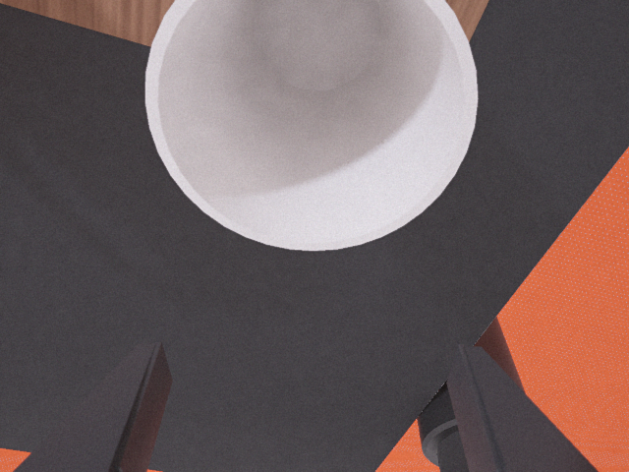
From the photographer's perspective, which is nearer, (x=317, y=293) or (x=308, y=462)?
(x=317, y=293)

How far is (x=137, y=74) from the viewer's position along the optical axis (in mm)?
204

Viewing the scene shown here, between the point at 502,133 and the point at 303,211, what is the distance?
12.1 cm

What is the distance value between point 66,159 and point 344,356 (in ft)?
0.691

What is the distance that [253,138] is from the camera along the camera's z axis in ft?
0.538

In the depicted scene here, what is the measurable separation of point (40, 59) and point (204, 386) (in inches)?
9.64

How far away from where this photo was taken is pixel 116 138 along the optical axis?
224 mm

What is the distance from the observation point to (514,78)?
0.662ft

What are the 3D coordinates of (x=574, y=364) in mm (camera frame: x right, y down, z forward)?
(882, 435, 1582)

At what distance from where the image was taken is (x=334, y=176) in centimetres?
16.1

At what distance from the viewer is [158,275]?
0.280 m

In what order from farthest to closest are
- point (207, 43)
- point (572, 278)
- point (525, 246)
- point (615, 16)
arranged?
point (572, 278) > point (525, 246) > point (615, 16) > point (207, 43)

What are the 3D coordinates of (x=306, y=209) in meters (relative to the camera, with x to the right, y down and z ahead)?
(-0.003, -0.008, 0.150)

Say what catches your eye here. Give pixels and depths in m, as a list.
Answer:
- cup [312, 113]: 0.190 m

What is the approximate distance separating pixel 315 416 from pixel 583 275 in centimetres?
122.3

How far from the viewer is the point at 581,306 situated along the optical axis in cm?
140.6

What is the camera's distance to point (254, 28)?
187mm

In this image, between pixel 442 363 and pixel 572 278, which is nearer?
pixel 442 363
